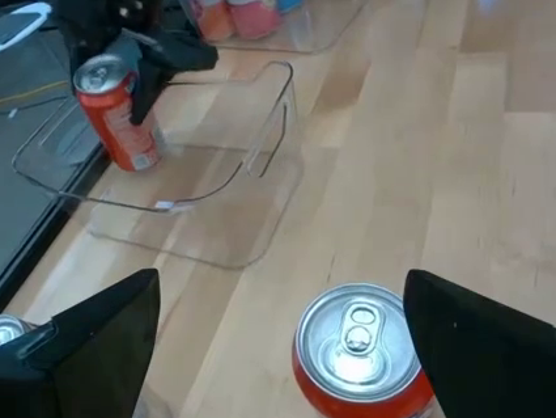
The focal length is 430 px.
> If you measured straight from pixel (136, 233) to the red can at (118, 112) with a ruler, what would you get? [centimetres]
12.5 cm
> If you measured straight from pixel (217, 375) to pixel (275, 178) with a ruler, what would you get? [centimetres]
20.2 cm
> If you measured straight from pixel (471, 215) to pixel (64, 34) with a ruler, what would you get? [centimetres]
39.2 cm
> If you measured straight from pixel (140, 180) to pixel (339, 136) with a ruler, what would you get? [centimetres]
23.2 cm
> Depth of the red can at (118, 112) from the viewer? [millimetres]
399 mm
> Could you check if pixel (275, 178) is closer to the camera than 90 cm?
Yes
